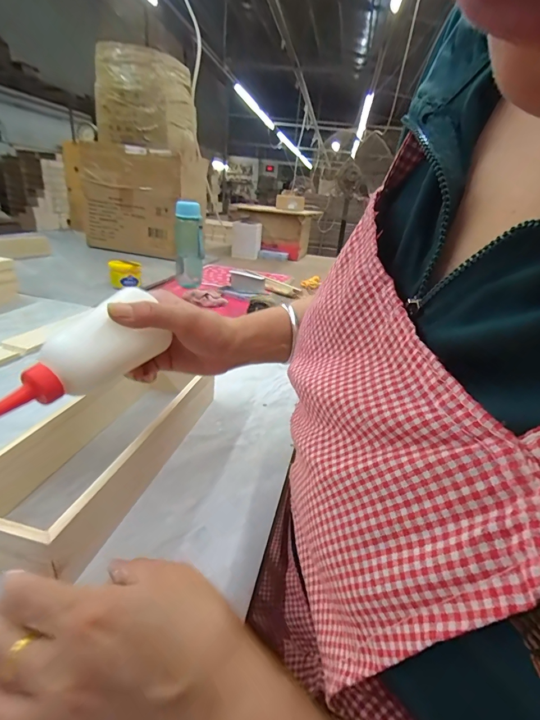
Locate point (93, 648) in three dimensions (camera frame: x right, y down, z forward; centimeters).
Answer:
(-8.2, 13.3, 16.5)

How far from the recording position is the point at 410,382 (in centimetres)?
14.0

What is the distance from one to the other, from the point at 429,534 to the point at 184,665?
0.451 ft

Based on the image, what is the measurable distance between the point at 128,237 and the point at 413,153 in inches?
52.64

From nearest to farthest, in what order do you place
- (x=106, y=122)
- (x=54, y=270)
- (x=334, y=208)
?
(x=54, y=270) → (x=106, y=122) → (x=334, y=208)

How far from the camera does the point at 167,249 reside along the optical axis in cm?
127.7

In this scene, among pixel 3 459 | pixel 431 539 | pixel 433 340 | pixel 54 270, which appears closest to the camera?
pixel 431 539

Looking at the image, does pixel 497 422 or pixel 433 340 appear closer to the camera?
pixel 497 422

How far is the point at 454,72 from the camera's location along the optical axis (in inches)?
6.31

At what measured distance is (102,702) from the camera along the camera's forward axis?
158 mm

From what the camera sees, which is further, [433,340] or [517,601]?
[433,340]

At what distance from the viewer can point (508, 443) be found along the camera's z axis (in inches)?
3.94

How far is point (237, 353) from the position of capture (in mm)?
346

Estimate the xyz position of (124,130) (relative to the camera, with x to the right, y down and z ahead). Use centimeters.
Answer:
(-57.1, -90.2, 139.8)

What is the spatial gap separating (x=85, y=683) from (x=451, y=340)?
0.217 m

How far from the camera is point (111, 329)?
0.911ft

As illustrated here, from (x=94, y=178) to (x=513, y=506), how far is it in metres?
1.519

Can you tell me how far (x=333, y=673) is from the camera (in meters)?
0.148

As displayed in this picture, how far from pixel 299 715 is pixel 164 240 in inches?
52.30

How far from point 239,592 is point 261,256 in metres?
1.485

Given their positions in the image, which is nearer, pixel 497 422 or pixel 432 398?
pixel 497 422

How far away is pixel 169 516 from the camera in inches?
12.41

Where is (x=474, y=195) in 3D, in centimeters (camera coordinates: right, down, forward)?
(8.6, -6.9, 15.0)
